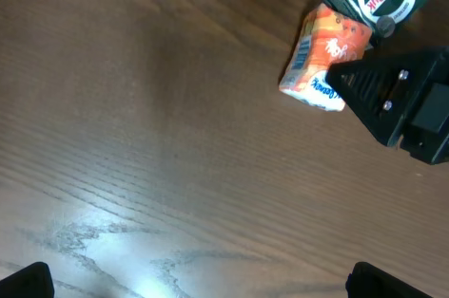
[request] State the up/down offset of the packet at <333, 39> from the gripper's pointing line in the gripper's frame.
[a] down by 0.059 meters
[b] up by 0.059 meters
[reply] b
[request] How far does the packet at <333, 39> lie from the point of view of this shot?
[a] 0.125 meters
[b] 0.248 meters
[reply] b
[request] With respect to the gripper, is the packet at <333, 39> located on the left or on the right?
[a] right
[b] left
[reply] a
